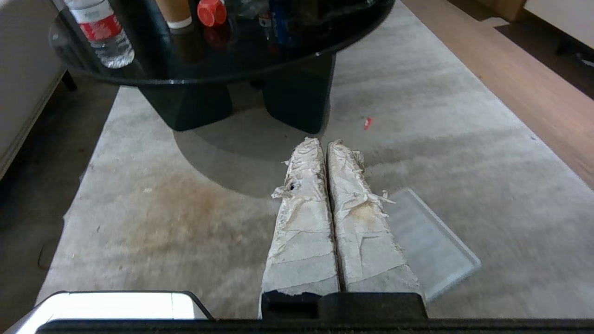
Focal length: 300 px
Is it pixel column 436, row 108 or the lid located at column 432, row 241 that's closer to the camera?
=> lid located at column 432, row 241
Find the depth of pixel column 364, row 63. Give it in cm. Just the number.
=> 133.3
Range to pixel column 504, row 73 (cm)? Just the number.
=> 122.8
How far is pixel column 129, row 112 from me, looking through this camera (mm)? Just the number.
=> 1219
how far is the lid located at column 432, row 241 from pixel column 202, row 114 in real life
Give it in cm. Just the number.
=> 85.7
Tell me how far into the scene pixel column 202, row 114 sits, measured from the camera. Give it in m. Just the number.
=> 1.086
